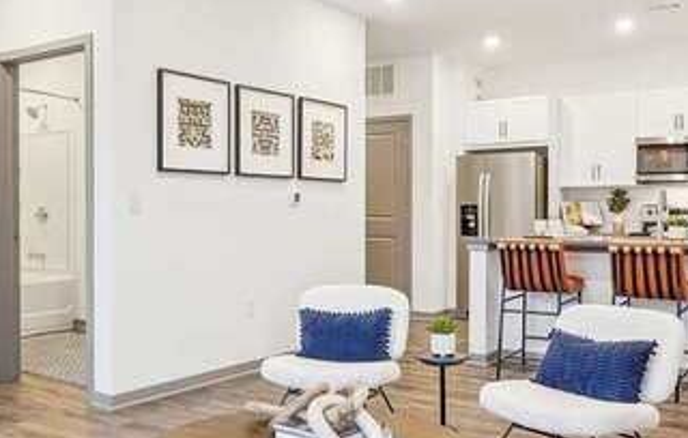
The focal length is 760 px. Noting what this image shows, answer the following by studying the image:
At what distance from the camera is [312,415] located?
7.32 ft

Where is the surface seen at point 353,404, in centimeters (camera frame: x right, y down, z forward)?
(3, 57, 234)

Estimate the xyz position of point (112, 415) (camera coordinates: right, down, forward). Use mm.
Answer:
(-1279, 1086, 4191)

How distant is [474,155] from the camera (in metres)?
7.84

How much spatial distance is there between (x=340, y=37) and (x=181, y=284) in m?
2.62

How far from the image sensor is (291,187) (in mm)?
5648

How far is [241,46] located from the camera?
5.21 m

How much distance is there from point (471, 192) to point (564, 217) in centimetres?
128

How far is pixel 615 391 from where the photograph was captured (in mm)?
3025

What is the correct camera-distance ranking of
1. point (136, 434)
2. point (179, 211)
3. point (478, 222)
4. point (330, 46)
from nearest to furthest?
point (136, 434)
point (179, 211)
point (330, 46)
point (478, 222)

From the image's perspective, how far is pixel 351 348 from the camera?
3876 mm

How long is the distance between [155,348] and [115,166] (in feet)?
3.70

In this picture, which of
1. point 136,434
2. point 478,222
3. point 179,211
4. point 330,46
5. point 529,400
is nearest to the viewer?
point 529,400

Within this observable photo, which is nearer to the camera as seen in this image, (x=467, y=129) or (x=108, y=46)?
(x=108, y=46)

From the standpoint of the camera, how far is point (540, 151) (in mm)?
7775

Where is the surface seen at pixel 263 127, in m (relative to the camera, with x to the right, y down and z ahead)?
(-0.57, -0.65, 5.36)

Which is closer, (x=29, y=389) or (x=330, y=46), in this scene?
(x=29, y=389)

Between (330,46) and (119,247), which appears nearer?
(119,247)

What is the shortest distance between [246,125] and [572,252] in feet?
7.99

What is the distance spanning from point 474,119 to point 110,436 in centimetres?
547

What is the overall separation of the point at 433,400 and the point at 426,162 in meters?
3.64

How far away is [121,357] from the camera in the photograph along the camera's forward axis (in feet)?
14.2

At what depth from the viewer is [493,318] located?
5598 mm
